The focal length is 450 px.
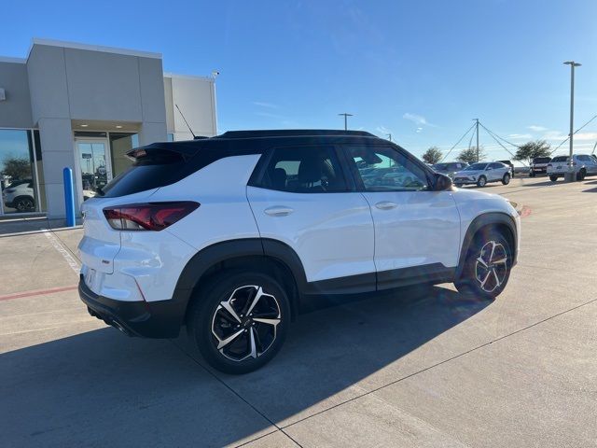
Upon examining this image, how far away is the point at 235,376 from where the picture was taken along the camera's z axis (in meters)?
3.47

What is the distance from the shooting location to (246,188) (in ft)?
11.3

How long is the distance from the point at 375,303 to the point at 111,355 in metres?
2.79

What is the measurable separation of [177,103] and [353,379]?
48.6 feet

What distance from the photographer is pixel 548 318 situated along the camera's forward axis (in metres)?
4.41

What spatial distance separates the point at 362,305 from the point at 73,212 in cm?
1008

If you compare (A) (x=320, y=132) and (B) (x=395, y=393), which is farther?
(A) (x=320, y=132)

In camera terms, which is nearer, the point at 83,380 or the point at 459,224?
the point at 83,380

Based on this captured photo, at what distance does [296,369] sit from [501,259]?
2861 mm

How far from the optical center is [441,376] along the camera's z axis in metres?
3.34

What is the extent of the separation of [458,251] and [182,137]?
1363 centimetres

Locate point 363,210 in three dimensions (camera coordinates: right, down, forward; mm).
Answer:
(565, -118, 3912)

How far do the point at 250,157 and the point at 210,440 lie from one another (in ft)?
6.67

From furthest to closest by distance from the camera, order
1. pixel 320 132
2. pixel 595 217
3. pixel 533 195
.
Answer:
pixel 533 195 > pixel 595 217 > pixel 320 132

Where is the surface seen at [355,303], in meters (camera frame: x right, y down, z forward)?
(0.66, 0.91, 5.15)

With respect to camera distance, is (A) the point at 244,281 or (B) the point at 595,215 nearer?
(A) the point at 244,281

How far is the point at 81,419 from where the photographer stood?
295cm

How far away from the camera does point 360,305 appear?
508 cm

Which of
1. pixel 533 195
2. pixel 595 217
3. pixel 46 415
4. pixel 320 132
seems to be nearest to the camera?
pixel 46 415

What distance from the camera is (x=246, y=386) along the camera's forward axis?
3.31 metres

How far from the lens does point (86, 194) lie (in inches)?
605

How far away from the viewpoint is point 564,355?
3.61 m

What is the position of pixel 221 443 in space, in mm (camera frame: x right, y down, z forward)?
(-455, 1298, 2654)
